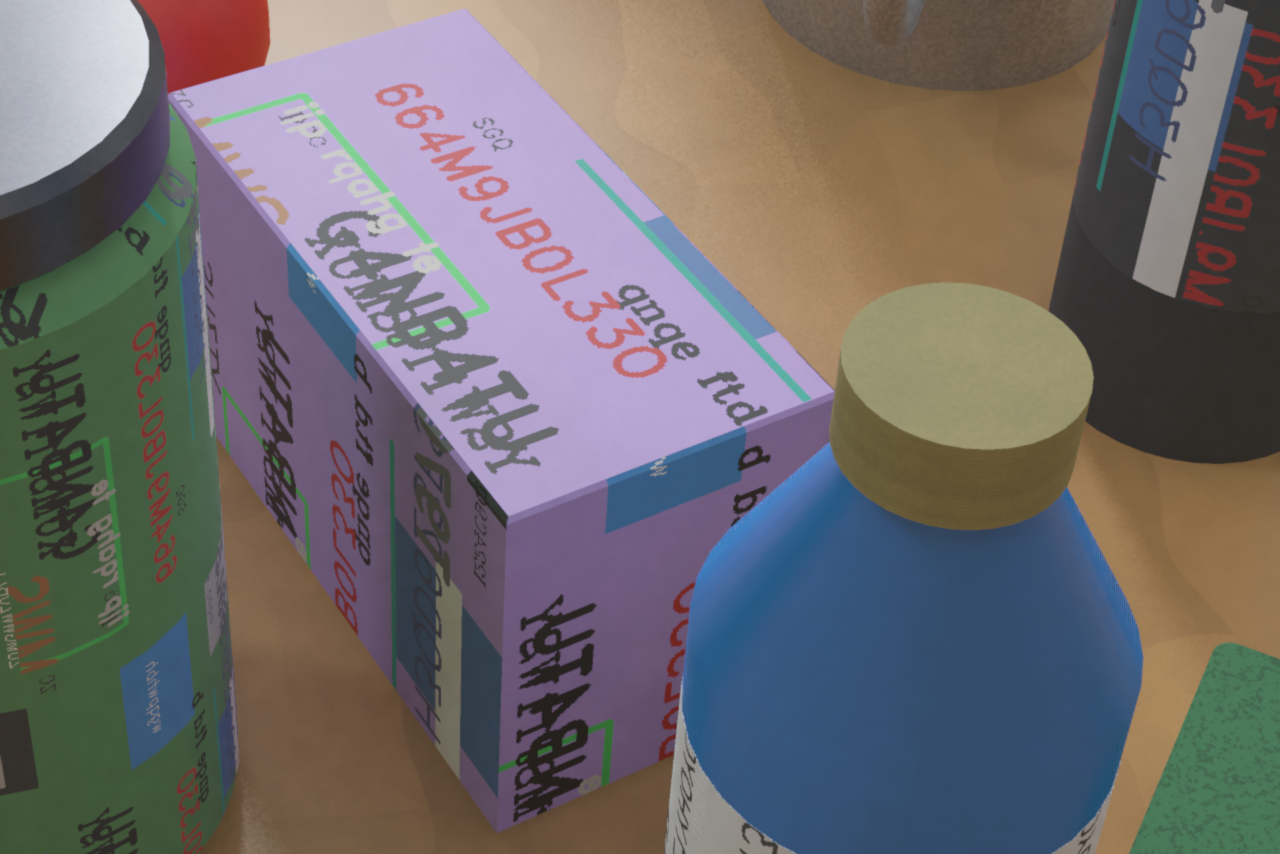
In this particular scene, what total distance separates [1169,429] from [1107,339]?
23mm

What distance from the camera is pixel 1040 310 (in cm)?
31.4

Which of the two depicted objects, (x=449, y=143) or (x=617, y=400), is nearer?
(x=617, y=400)

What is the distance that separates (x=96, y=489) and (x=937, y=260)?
255 millimetres

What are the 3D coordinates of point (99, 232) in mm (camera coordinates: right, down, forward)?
(-71, -25, 337)

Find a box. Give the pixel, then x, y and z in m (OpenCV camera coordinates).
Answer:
(483, 394), at (-0.025, -0.005, 0.411)

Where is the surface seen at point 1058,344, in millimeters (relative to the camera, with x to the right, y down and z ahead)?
(50, -10, 309)

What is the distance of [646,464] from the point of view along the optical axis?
402 mm

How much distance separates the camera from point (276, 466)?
0.482 m

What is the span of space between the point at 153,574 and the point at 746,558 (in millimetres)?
98

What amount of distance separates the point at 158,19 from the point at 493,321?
14.8 cm

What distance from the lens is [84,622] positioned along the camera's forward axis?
37.1 centimetres

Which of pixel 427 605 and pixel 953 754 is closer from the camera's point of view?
pixel 953 754

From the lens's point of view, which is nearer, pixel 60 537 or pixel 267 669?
pixel 60 537

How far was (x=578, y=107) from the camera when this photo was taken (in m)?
0.600

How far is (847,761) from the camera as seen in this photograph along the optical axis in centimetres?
31.5

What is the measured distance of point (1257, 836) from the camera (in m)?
0.406

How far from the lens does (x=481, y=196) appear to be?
1.474ft
